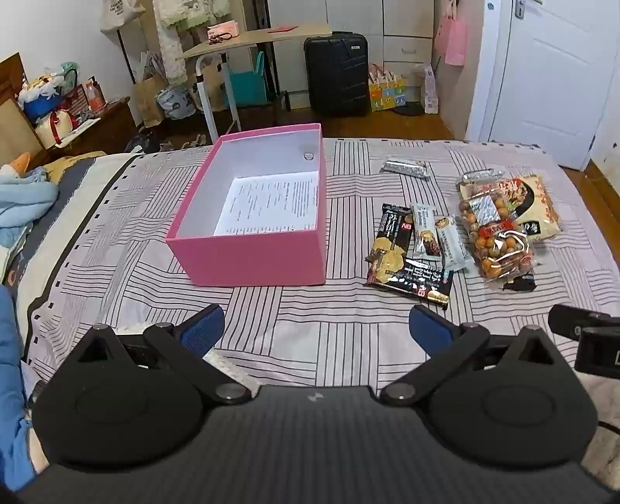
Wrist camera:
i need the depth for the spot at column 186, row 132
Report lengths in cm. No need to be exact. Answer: 170 cm.
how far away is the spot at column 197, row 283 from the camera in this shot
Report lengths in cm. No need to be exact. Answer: 42 cm.
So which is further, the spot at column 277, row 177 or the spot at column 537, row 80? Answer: The spot at column 537, row 80.
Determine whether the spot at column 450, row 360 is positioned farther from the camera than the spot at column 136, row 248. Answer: No.
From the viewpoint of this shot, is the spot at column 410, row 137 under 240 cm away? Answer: Yes.
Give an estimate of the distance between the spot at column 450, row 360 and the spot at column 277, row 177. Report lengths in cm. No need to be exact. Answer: 56 cm.
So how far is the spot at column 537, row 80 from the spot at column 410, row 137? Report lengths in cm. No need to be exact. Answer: 83 cm.
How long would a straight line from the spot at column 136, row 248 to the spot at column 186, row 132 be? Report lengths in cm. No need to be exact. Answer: 150 cm.
